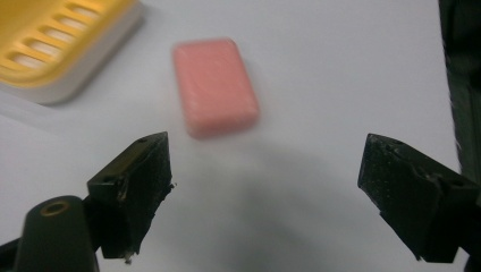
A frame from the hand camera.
the pink soap bar width, estimated	5.1cm
